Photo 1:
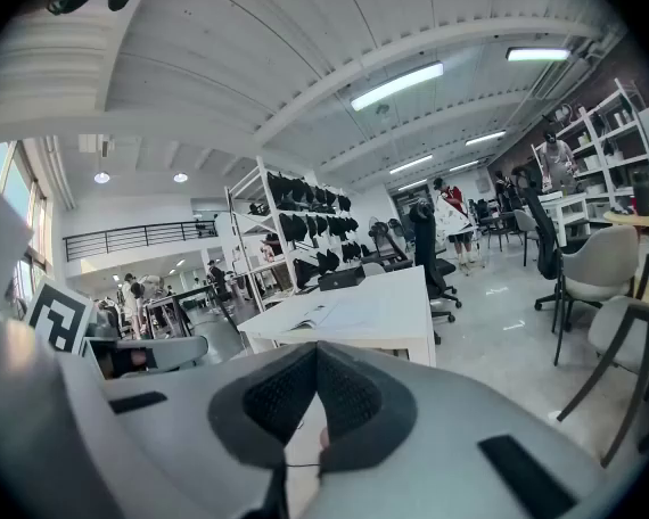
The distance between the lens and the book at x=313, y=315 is 1.7 feet.
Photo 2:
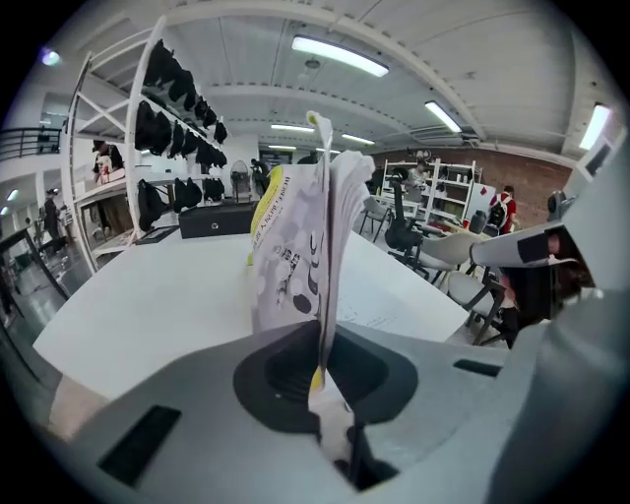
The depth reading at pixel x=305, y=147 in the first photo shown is 9.2 feet.
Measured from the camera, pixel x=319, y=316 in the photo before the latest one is 1.7 feet away.
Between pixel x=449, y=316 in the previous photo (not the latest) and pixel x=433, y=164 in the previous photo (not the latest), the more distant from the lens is pixel x=433, y=164 in the previous photo (not the latest).
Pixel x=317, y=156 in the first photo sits 10.7 feet from the camera.
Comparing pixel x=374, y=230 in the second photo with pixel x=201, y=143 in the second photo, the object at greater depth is pixel x=374, y=230 in the second photo.
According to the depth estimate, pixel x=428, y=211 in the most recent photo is 11.3 feet from the camera.
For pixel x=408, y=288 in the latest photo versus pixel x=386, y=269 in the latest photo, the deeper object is pixel x=386, y=269 in the latest photo.
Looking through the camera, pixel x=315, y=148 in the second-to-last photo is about 9.7 feet away.
